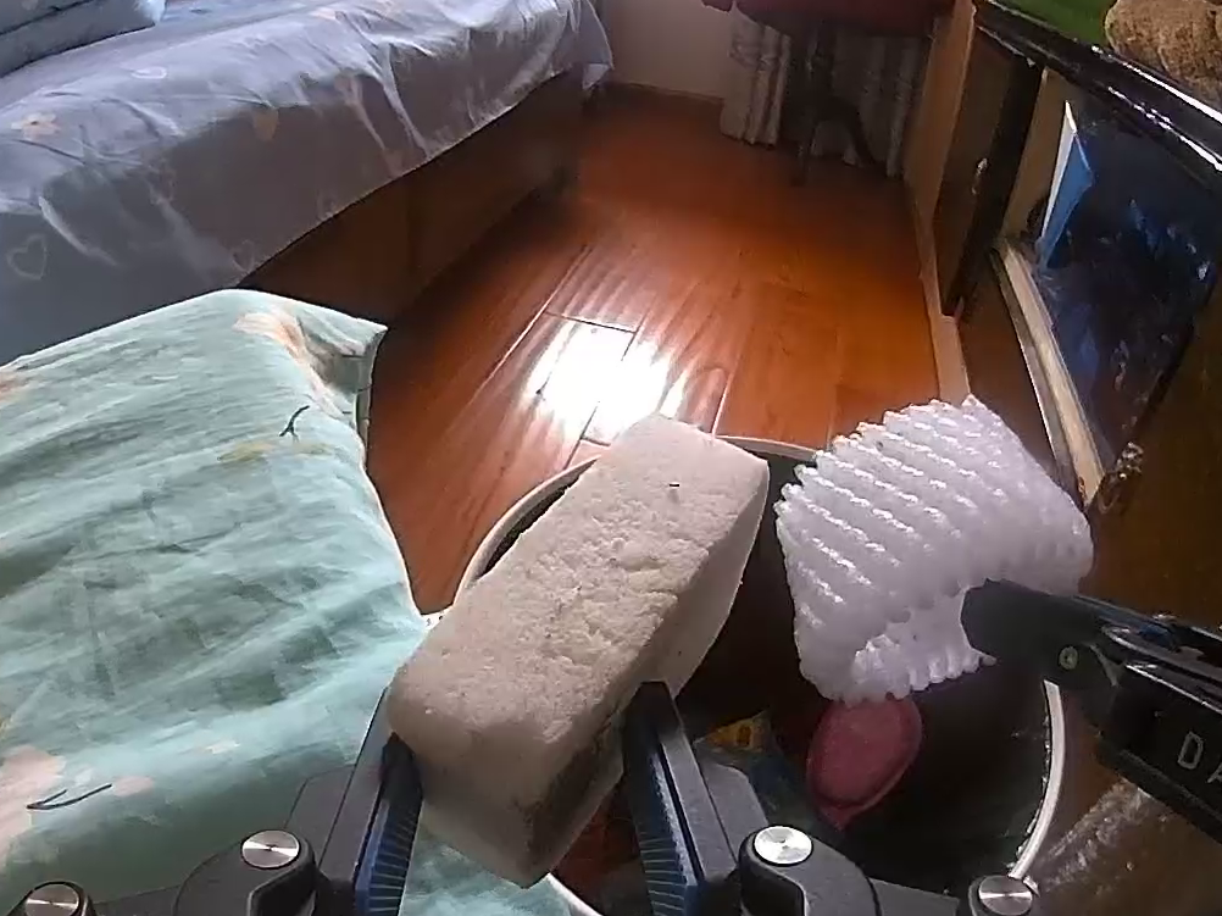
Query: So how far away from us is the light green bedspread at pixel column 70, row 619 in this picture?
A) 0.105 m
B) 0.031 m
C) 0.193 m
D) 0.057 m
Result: C
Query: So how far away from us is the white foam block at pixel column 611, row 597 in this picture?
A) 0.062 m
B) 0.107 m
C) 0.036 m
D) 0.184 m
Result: B
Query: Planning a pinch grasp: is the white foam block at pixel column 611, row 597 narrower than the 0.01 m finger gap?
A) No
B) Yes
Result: A
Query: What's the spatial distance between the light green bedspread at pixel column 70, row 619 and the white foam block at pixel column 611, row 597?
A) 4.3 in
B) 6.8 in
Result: B
